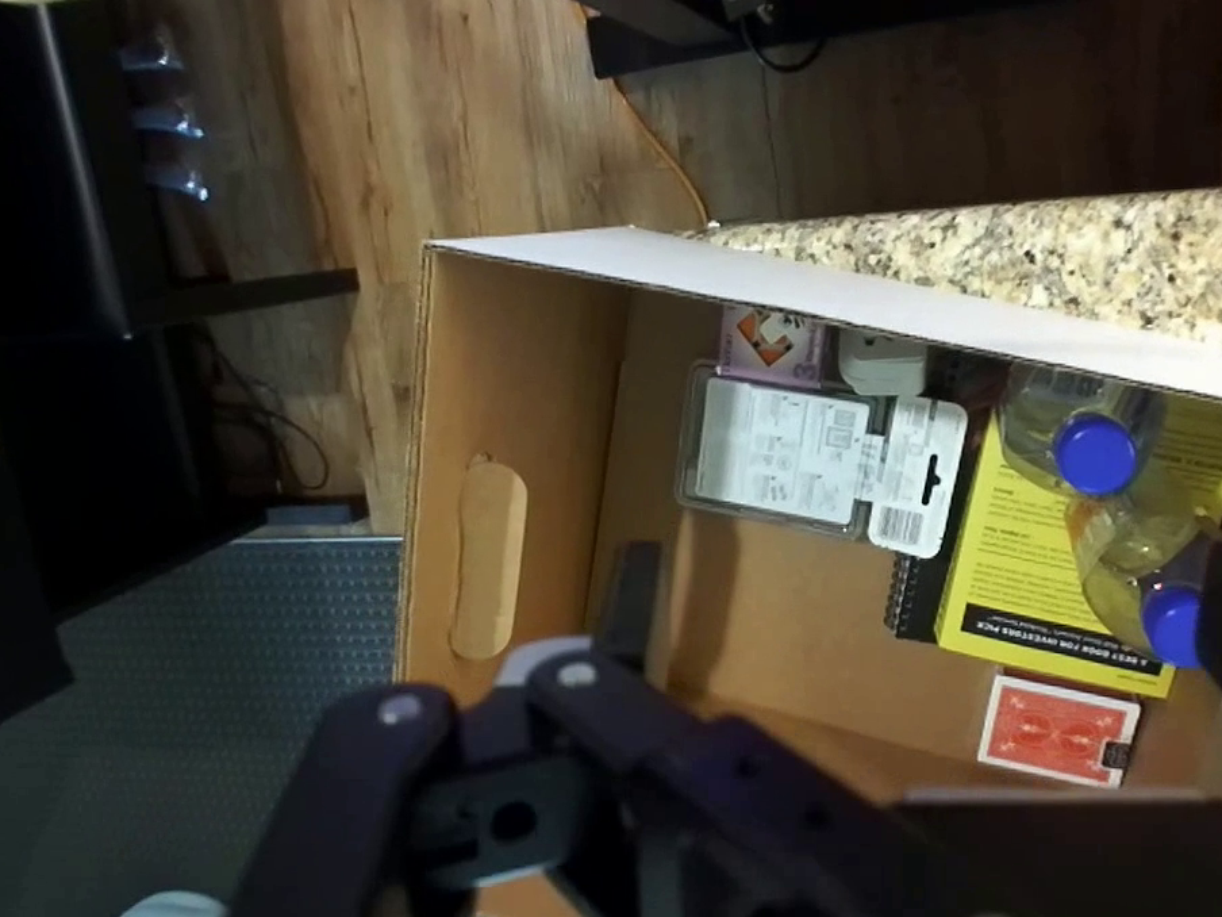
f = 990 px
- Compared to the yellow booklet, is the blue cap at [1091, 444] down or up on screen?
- Up.
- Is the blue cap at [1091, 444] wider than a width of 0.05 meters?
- Nope.
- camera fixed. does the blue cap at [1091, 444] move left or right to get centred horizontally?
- Left.
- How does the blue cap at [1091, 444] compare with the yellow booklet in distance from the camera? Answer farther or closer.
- Closer.
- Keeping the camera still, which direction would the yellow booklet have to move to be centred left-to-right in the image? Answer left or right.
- Left.
